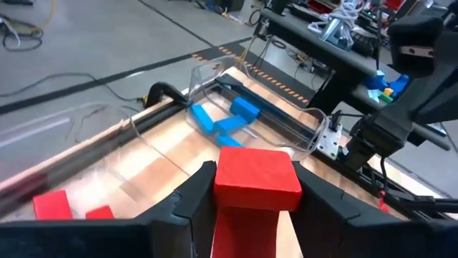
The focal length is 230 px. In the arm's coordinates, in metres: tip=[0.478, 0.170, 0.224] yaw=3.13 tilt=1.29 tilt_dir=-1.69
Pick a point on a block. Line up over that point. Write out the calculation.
Block: at (257, 180)
Where the gripper would land: (252, 171)
Offset right in the picture ≈ -0.007 m, after correcting for the viewing angle (in raw pixels, the point is right of the landing spot)
Offset up in the picture ≈ -0.019 m
Picture right, in the arm's axes = (cos(yaw), sin(yaw)) = (cos(3.13), sin(3.13)) = (-1.000, 0.012)
Picture up, in the arm's axes = (-sin(yaw), cos(yaw)) = (-0.012, -1.000)
Move = offset right × picture right + offset up × picture up = -0.007 × (-1.000, 0.012) + (-0.019) × (-0.012, -1.000) = (0.007, 0.019) m
Goal = tip + move = (0.478, 0.170) + (0.007, 0.019) = (0.485, 0.189) m
Length of the move = √(0.007² + 0.019²) = 0.02025 m
Lined up already (within 0.02 m)? 0.02025 ≥ 0.02, so no
